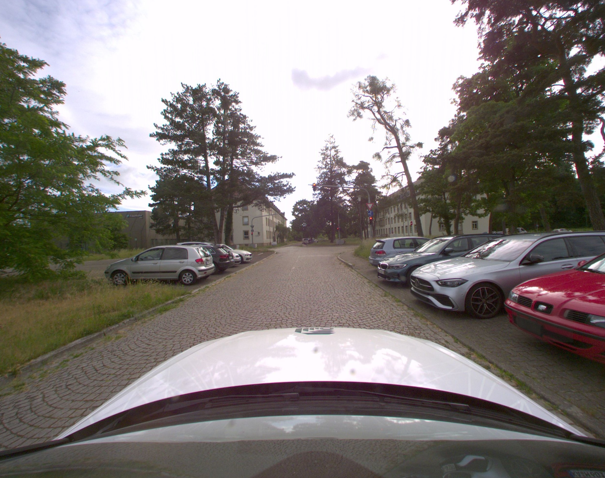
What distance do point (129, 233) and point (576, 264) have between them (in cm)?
5837

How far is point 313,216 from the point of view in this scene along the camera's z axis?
53.3 metres

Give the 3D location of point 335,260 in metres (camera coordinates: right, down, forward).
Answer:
(2.37, 1.50, 16.58)

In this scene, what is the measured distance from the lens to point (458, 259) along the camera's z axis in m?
5.21

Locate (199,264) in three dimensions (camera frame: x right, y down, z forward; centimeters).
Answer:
(-391, 96, 914)

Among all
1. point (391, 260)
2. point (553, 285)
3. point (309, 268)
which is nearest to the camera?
point (553, 285)

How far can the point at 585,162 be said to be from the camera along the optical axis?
10566 millimetres

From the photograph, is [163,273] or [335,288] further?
[163,273]

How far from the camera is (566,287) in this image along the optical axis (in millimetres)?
2805

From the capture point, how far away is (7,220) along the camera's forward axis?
737cm

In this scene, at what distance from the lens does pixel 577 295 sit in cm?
261

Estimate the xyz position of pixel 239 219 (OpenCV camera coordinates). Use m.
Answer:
(-15.37, -4.70, 58.36)

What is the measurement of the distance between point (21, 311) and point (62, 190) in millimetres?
5575

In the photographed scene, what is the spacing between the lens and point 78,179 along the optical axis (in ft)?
29.2

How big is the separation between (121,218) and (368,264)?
35.2 ft

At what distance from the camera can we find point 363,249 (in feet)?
58.5

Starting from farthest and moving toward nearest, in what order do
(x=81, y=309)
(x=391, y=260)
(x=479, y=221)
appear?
(x=479, y=221) > (x=391, y=260) > (x=81, y=309)

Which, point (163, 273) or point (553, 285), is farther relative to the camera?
point (163, 273)

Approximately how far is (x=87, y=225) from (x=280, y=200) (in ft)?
69.8

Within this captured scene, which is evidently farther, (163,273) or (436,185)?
(436,185)

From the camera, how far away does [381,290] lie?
23.3 ft

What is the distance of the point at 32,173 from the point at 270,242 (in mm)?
59100

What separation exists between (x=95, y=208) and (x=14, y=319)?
156 inches
